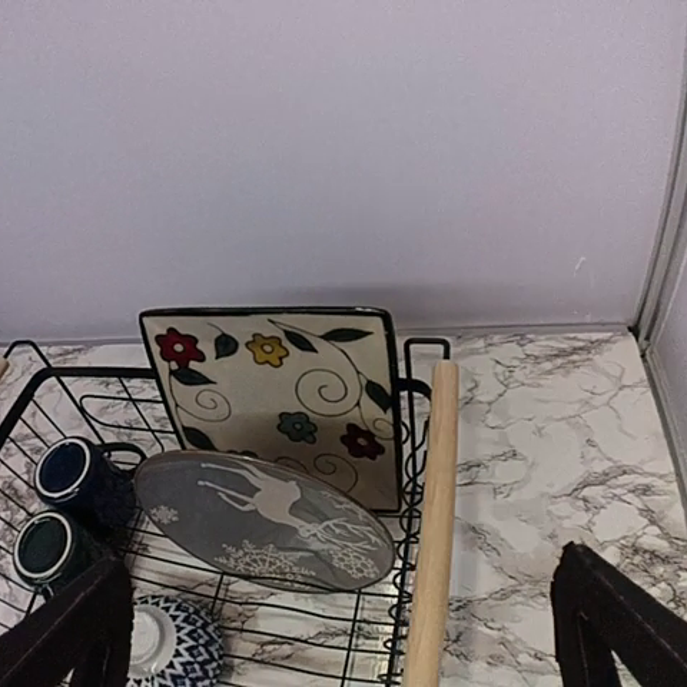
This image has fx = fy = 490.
Query: If this photo were placed immediately to the right of another photo, would the mug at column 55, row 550 be closer to the join than to this photo's outer edge?
Result: yes
Query: If the arm jogs its gripper a bit to the right in the camera image, does that move it away from or toward the mug?
Result: away from
